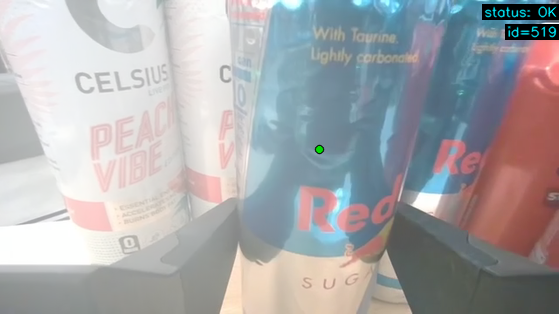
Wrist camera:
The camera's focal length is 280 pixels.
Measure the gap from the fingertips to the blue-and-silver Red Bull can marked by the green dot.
about 0.047 m
